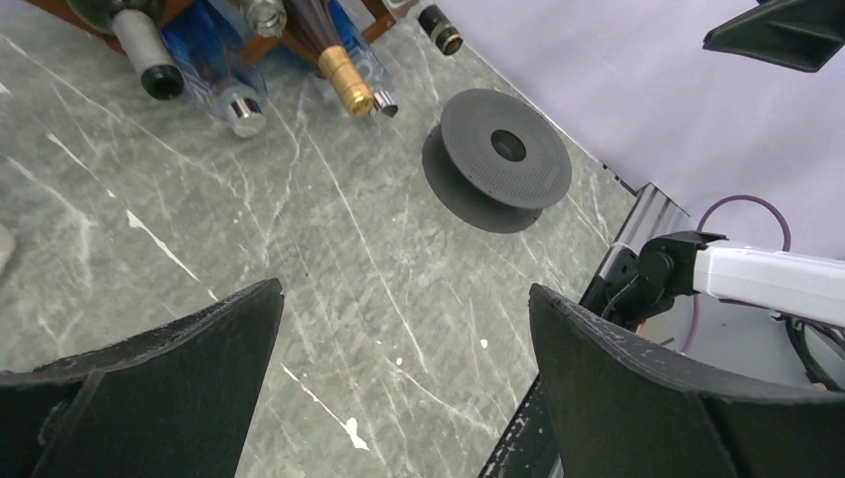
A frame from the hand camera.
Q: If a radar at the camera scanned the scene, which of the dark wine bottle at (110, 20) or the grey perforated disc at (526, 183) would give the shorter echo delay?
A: the dark wine bottle
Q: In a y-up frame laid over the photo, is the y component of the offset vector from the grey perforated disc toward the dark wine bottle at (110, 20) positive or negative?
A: positive
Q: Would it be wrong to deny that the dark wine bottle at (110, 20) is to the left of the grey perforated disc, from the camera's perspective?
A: yes
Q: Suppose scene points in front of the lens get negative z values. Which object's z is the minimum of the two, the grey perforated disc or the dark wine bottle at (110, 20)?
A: the grey perforated disc
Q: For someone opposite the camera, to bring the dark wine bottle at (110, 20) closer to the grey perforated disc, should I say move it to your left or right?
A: left
